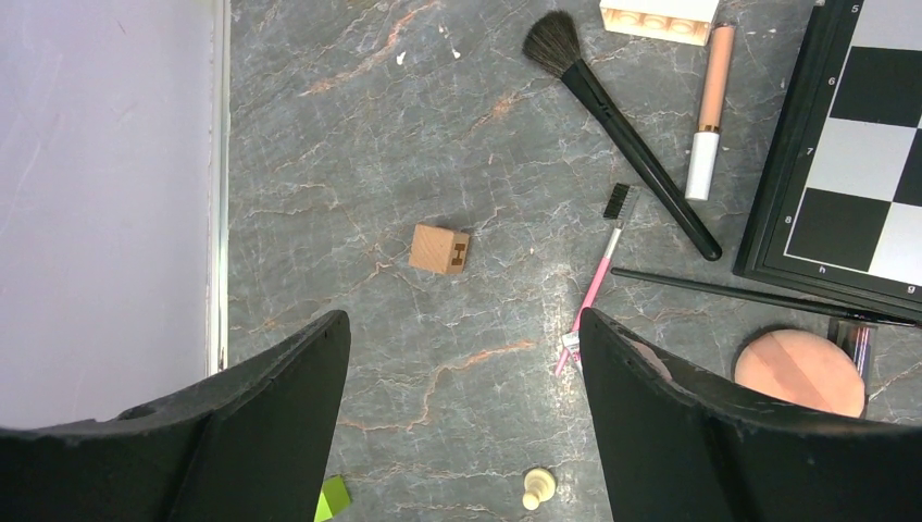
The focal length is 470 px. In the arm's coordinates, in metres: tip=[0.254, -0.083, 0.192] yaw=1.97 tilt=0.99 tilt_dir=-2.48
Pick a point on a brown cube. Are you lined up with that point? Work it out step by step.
Brown cube: at (439, 245)
Going straight down, the gripper lands at: (565, 303)
Offset right in the picture ≈ -0.078 m
Offset up in the picture ≈ 0.041 m
Picture right, in the arm's axes = (cos(yaw), sin(yaw)) = (cos(1.97), sin(1.97)) = (-0.389, 0.921)
Picture up, in the arm's axes = (-sin(yaw), cos(yaw)) = (-0.921, -0.389)
Move = offset right * picture right + offset up * picture up = -0.078 * (-0.389, 0.921) + 0.041 * (-0.921, -0.389) = (-0.007, -0.088) m
New position = tip + move = (0.254, -0.083) + (-0.007, -0.088) = (0.247, -0.171) m
Length of the move = sqrt((-0.007)^2 + (-0.088)^2) = 0.088 m
Lined up (within 0.02 m)? 0.088 >= 0.02, so no
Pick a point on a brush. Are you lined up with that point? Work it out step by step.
Brush: at (551, 40)
Going straight down, the gripper lands at: (565, 303)
Offset right in the picture ≈ -0.001 m
Offset up in the picture ≈ 0.172 m
Picture right, in the arm's axes = (cos(yaw), sin(yaw)) = (cos(1.97), sin(1.97)) = (-0.389, 0.921)
Picture up, in the arm's axes = (-sin(yaw), cos(yaw)) = (-0.921, -0.389)
Move = offset right * picture right + offset up * picture up = -0.001 * (-0.389, 0.921) + 0.172 * (-0.921, -0.389) = (-0.158, -0.068) m
New position = tip + move = (0.254, -0.083) + (-0.158, -0.068) = (0.096, -0.151) m
Length of the move = sqrt((-0.158)^2 + (-0.068)^2) = 0.172 m
Lined up (within 0.02 m)? 0.172 >= 0.02, so no
